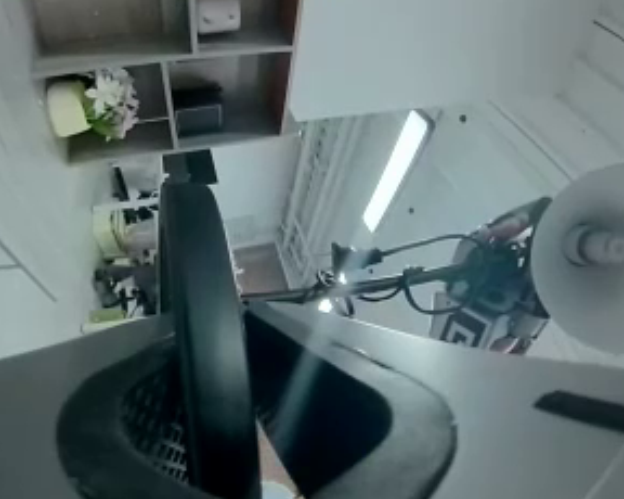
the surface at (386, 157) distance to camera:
237.1 cm
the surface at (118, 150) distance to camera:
65.8 cm
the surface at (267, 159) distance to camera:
285.2 cm
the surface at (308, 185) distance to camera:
329.6 cm
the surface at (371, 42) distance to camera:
79.4 cm
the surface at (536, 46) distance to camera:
107.3 cm
